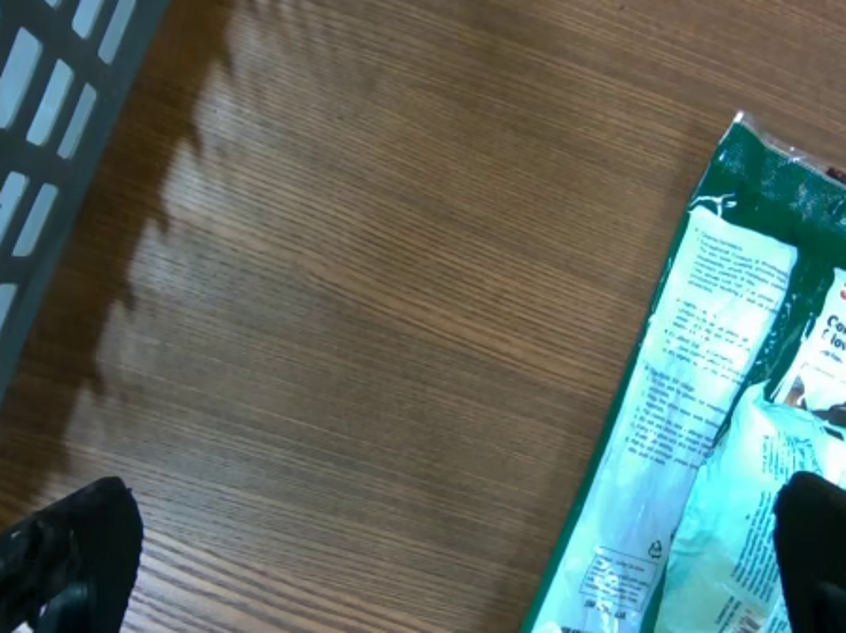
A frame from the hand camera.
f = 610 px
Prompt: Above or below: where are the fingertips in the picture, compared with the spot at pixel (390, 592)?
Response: above

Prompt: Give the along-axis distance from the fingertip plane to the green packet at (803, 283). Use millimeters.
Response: 182 millimeters

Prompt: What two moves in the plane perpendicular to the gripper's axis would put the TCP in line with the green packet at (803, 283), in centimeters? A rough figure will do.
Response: 16 centimeters right, 5 centimeters down

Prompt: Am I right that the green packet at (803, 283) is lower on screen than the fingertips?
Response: no

